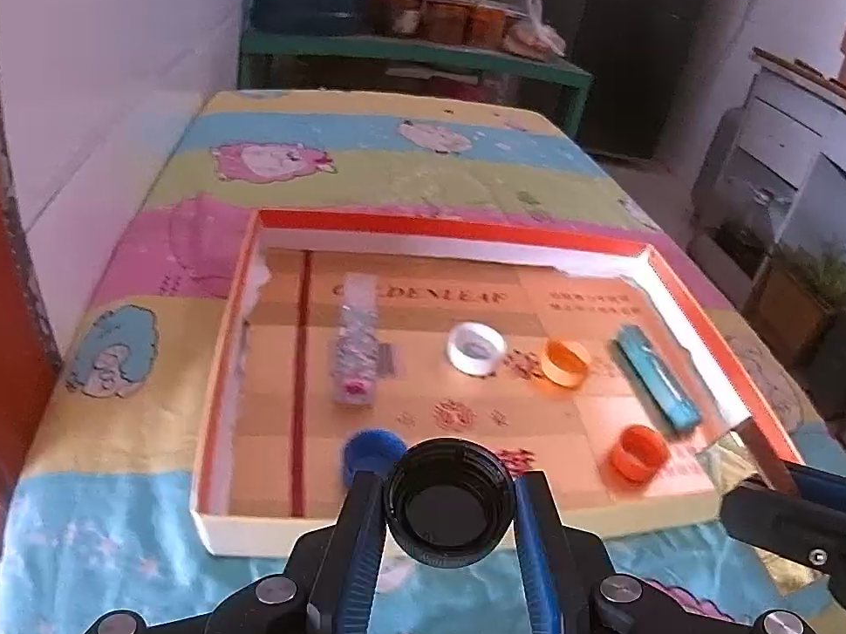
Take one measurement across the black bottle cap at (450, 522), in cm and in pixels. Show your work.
Real size ≈ 3.0 cm
Edge pixels: (450, 438), (450, 569)
Size in the image = 569 - 438 = 131 px
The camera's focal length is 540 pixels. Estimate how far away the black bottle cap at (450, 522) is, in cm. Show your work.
Depth = focal length * real size / size in the image = 540 * 3.0 / 131 = 12.4 cm
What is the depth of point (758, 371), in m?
0.364
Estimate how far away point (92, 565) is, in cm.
17.0
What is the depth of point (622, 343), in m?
0.336
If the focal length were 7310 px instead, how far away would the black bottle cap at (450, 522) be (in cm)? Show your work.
Depth = focal length * real size / size in the image = 7310 * 3.0 / 131 = 167.4 cm
